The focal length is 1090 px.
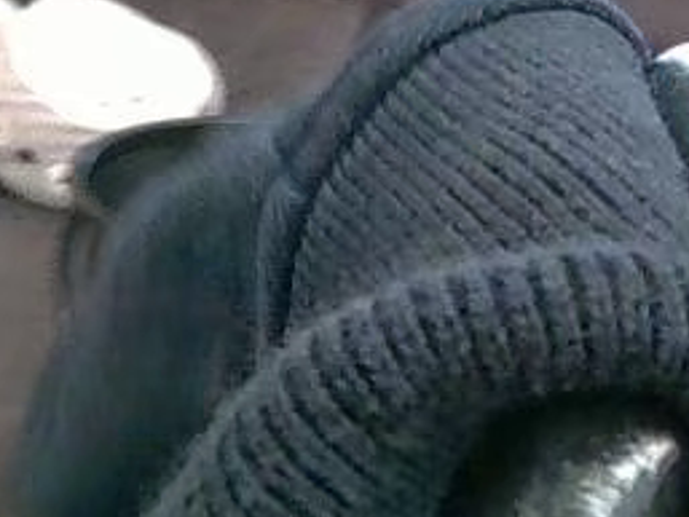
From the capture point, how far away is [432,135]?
0.070 metres

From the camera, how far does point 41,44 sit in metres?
1.284

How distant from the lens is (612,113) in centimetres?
6.9

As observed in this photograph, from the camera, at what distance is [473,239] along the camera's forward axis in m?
0.065

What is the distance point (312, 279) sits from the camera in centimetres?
7.4

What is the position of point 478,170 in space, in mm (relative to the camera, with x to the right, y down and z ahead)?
(8, -6, 67)

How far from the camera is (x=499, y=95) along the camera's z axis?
0.070 metres

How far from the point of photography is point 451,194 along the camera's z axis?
0.067 meters

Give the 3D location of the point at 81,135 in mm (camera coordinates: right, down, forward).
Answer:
(-293, -142, 1263)

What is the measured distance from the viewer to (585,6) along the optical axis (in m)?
0.082

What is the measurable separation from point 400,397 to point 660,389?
14 mm

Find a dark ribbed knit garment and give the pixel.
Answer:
(411, 298)
